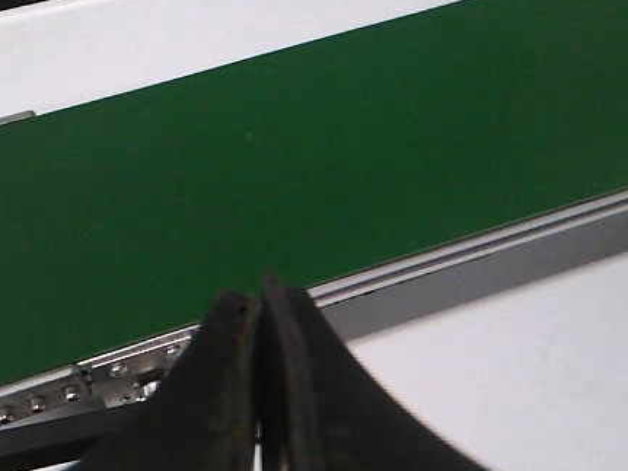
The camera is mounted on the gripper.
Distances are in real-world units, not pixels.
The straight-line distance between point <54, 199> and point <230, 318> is 10.8 inches.
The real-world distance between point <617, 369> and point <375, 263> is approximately 5.5 inches.
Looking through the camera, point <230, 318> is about 4.1 inches away.
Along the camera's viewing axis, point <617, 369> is 14.9 inches out.
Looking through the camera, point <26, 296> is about 12.7 inches away.
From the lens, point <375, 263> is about 13.1 inches away.
